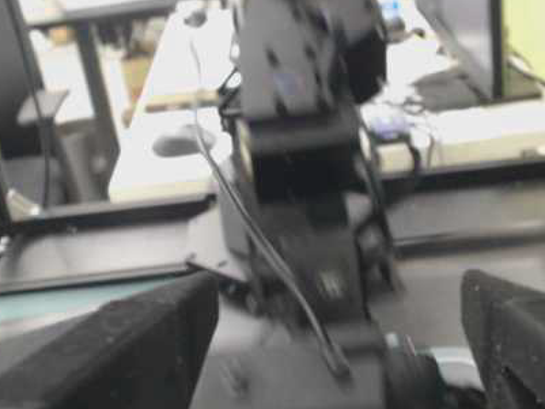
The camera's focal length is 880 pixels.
Query: Looking at this photo, what's the depth of the surface at <239, 23> in centimetres? Use a full sentence.
Result: From the lens, the surface at <239, 23> is about 43.7 cm away.
Query: Say the depth of the surface at <305, 8>. (Unit: centimetres) Use a full sentence.
Result: The distance between the camera and the surface at <305, 8> comes out to 42.7 cm.
Query: please estimate depth for the surface at <370, 90>
(Unit: centimetres) Use a full sentence.
Result: Measured from the camera, the surface at <370, 90> is 45.1 cm away.
Query: I want to know how far the surface at <186, 340> is from the camera. (Unit: centimetres) Use a full sentence.
Result: Looking through the camera, the surface at <186, 340> is about 13.7 cm away.
Query: How much distance separates the camera from the surface at <371, 379> in centimetres? Use a full sentence.
Result: In this image, the depth of the surface at <371, 379> is roughly 29.6 cm.
